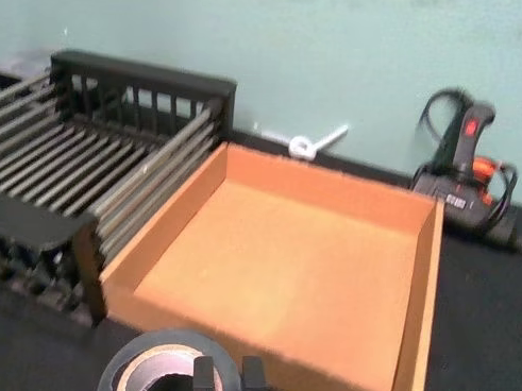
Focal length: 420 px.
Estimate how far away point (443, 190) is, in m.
0.36
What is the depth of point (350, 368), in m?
0.27
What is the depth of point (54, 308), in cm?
30.0
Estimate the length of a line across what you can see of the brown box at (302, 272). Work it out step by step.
True size ≈ 20.4 cm
Opposite edges: (160, 209), (430, 329)
Size in the image = √((430 − 160)² + (329 − 209)²) = 295 px
